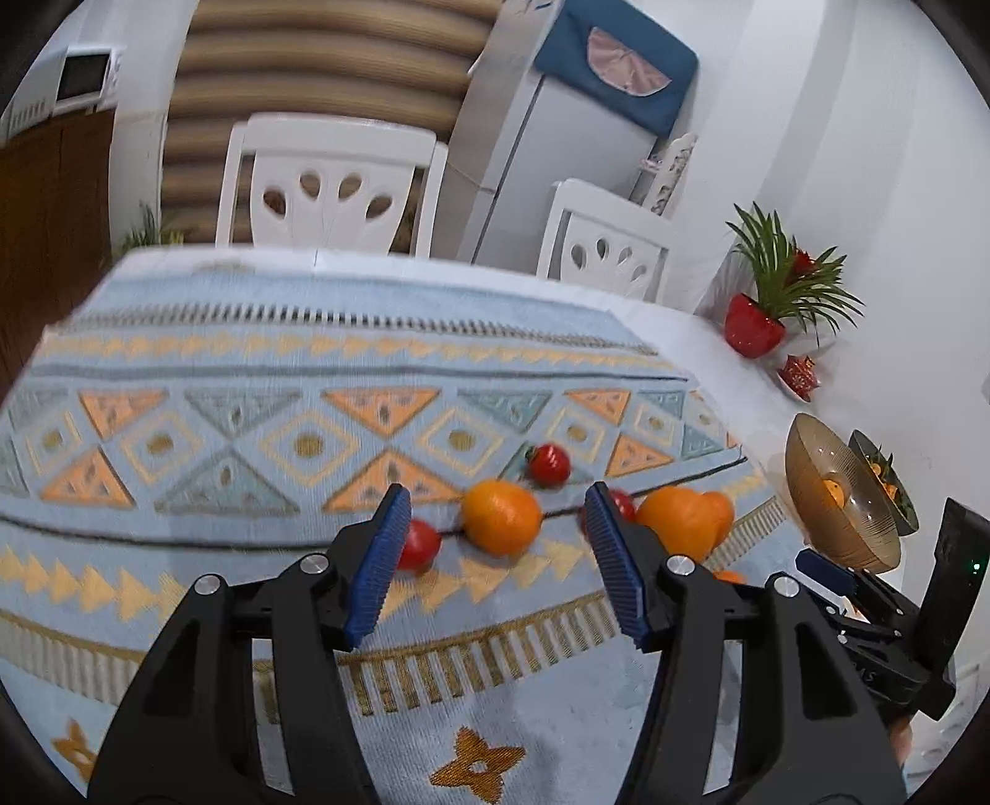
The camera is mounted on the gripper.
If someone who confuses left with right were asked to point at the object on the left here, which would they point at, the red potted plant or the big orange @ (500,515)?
the red potted plant
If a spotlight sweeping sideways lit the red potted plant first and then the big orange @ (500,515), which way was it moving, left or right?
left
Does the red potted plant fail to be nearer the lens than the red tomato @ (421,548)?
yes
